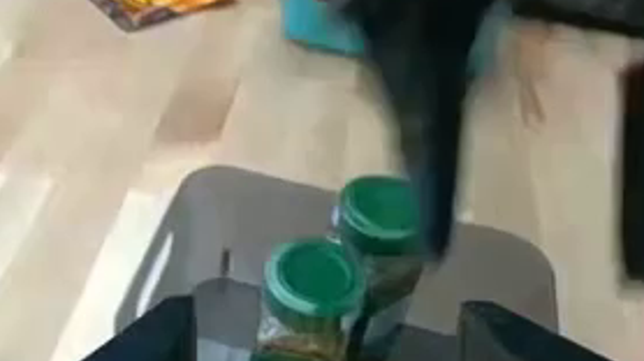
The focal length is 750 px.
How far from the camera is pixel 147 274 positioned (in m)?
0.359

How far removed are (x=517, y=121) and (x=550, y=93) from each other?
6.2cm

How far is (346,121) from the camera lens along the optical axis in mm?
608

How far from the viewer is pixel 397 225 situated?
0.357 metres

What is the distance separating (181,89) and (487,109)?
0.849 feet

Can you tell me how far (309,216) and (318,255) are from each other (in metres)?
0.095

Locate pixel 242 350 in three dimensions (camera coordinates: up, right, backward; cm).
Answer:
(-9.7, -4.7, -42.2)

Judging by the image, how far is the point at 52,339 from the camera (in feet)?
1.329

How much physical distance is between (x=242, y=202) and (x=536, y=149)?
298 mm

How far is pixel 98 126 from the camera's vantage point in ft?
1.815

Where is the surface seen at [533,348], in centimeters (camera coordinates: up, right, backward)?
(-1.9, 2.4, -8.8)

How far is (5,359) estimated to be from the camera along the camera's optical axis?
1.277 ft

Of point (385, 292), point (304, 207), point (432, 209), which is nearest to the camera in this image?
point (432, 209)

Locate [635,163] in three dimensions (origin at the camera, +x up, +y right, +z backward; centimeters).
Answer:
(0.5, 9.1, -23.0)

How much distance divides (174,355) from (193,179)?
1.060ft

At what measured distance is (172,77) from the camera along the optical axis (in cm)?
61.6

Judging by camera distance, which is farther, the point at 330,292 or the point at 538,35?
the point at 538,35

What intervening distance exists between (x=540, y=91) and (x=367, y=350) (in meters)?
0.372

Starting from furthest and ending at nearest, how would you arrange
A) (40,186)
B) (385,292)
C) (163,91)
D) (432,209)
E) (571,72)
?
(571,72) > (163,91) > (40,186) > (385,292) > (432,209)

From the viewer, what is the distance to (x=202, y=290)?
17.61 inches

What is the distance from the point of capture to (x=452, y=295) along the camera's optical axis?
0.449m

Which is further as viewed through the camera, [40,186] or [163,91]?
[163,91]

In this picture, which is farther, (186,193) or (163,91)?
(163,91)
